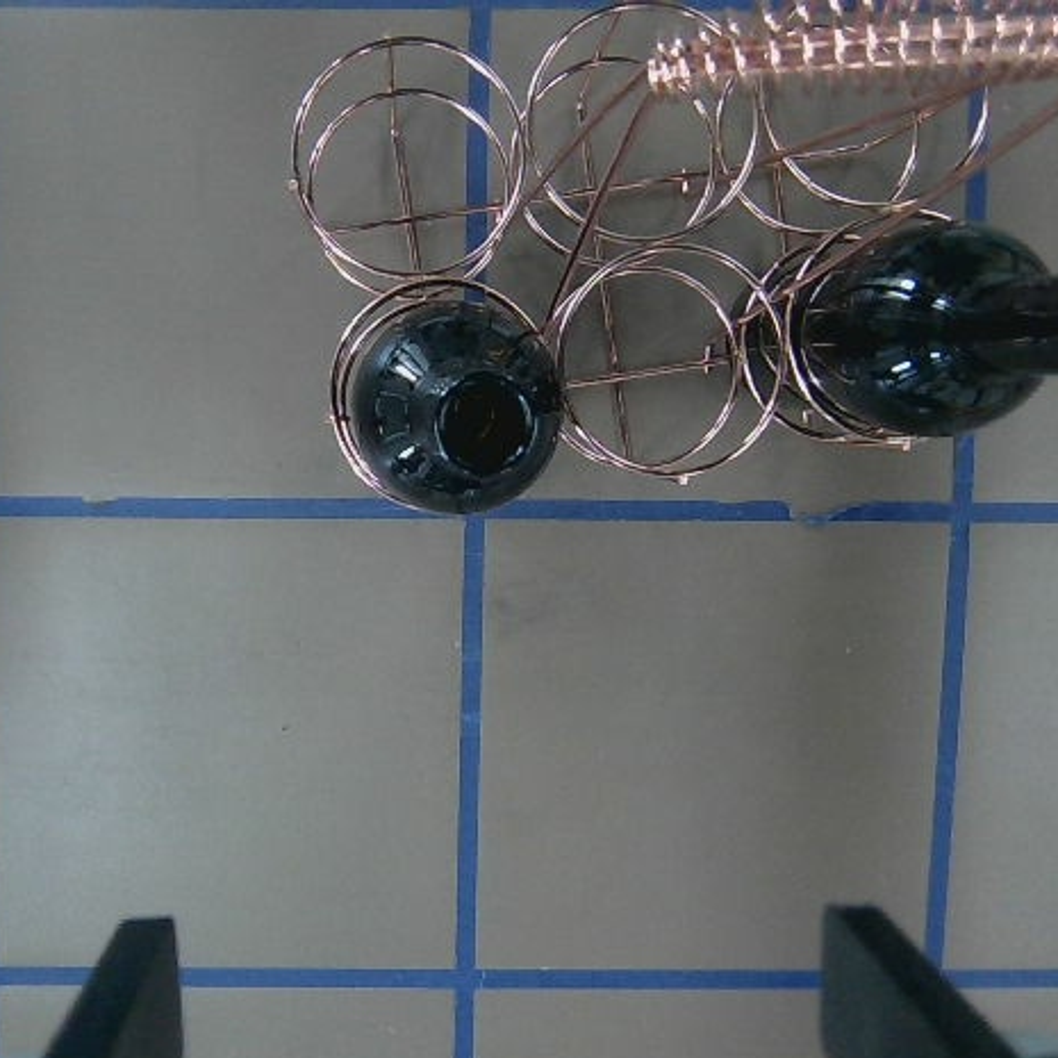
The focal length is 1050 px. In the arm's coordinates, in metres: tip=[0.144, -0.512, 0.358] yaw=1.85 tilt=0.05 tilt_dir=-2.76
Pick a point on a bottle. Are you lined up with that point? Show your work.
Bottle: pixel (458, 392)
Going straight down, the gripper lands at: (446, 637)
Offset right in the picture ≈ -0.002 m
Offset up in the picture ≈ 0.092 m
Picture right, in the arm's axes = (cos(yaw), sin(yaw)) = (cos(1.85), sin(1.85)) = (-0.276, 0.961)
Picture up, in the arm's axes = (-sin(yaw), cos(yaw)) = (-0.961, -0.276)
Move = offset right × picture right + offset up × picture up = -0.002 × (-0.276, 0.961) + 0.092 × (-0.961, -0.276) = (-0.088, -0.027) m
New position = tip + move = (0.144, -0.512) + (-0.088, -0.027) = (0.056, -0.539) m
Length of the move = √((-0.088)² + (-0.027)²) = 0.092 m
Lined up (within 0.02 m)? 0.092 ≥ 0.02, so no
